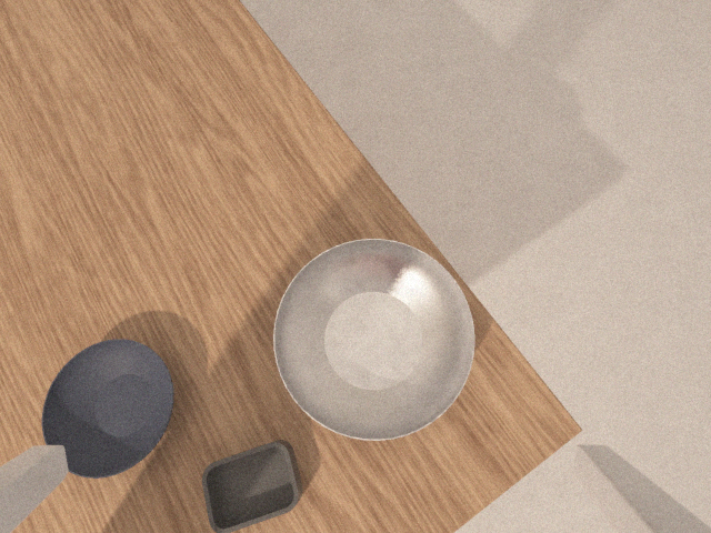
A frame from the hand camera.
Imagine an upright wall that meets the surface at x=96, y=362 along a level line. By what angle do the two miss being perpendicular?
39°
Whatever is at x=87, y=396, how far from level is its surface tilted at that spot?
28°
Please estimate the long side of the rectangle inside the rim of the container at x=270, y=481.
0.07 m
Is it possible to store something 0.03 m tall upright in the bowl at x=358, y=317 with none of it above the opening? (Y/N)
Y
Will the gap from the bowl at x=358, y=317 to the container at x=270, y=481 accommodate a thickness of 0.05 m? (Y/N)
N
